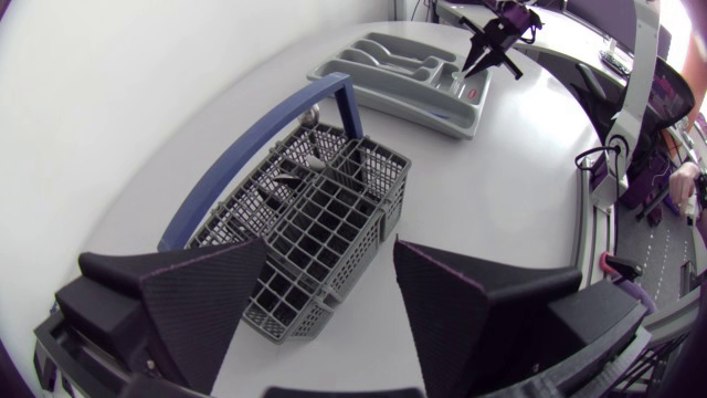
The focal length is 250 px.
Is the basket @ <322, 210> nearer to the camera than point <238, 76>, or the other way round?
the basket @ <322, 210>
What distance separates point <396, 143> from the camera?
43.2 cm
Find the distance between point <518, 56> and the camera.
60.6 cm
